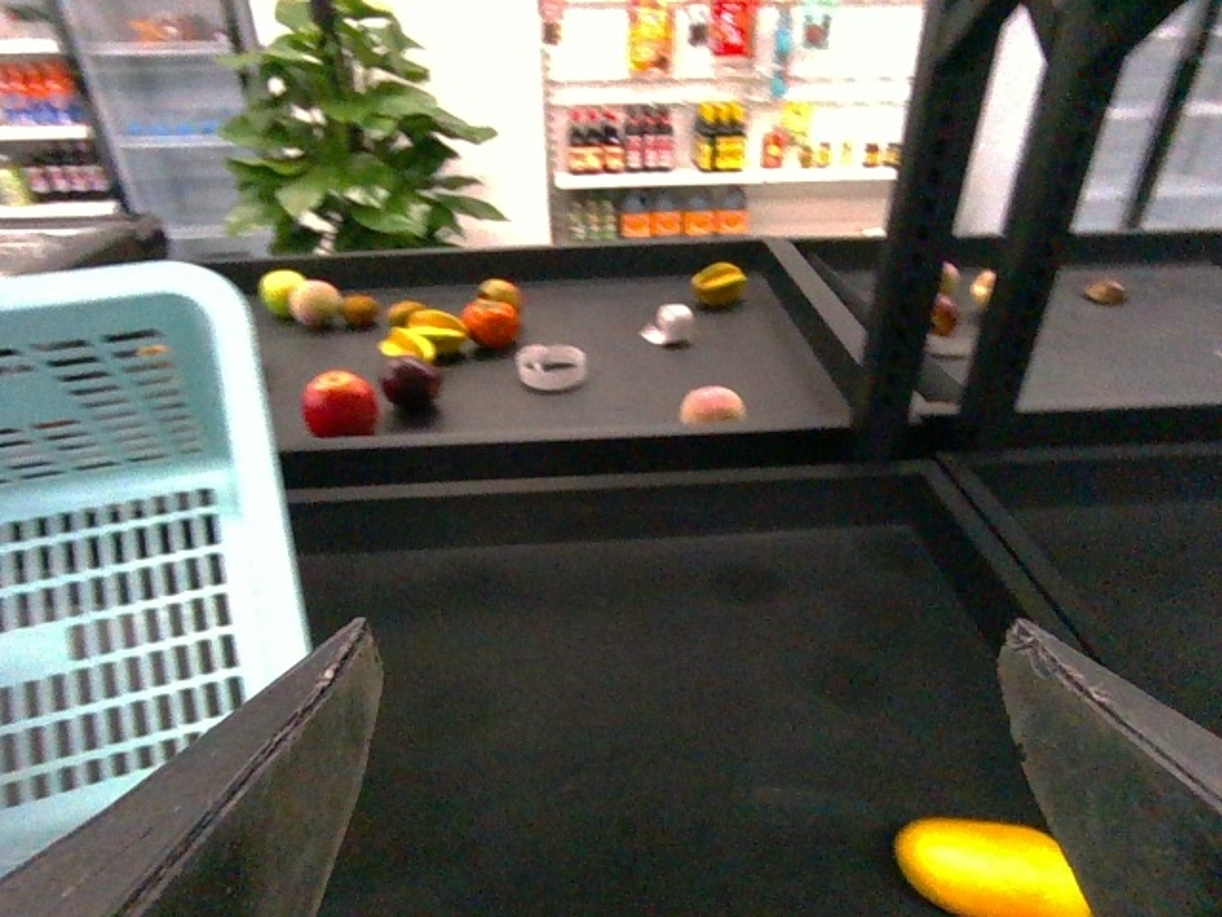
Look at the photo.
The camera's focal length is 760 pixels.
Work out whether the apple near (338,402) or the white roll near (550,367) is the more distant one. the white roll
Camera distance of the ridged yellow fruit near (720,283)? about 133 cm
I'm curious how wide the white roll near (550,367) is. about 10 cm
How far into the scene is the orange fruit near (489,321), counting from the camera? about 121 cm
